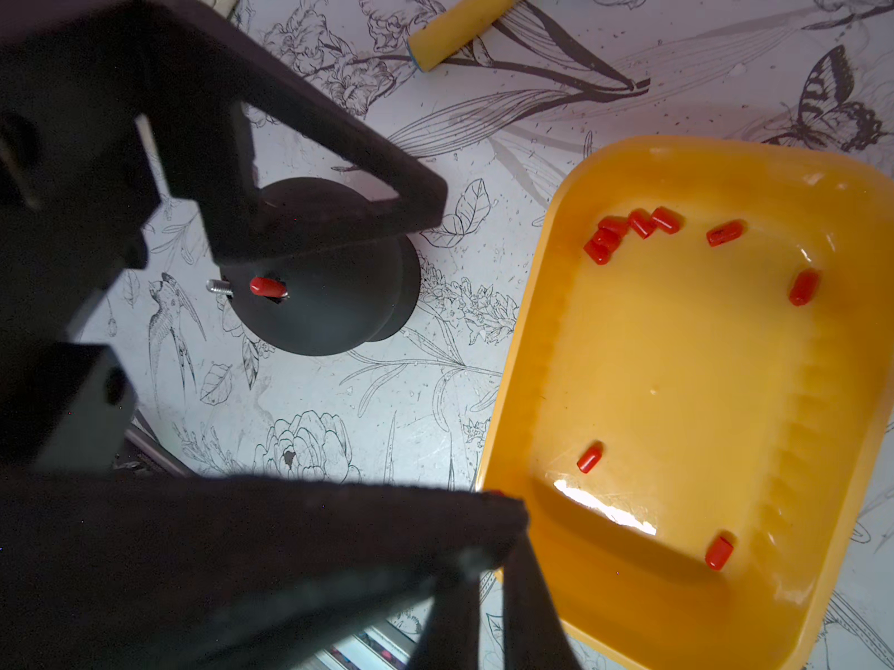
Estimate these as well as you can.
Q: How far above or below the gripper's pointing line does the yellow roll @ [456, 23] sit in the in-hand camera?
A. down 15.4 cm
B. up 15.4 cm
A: B
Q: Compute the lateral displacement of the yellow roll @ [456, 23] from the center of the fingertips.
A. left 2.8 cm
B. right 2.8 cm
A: A
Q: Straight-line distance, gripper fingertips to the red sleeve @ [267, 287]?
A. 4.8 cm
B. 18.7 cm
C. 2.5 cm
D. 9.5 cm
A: B
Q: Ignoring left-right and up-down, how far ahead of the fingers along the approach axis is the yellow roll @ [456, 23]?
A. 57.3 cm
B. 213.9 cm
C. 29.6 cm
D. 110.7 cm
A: C
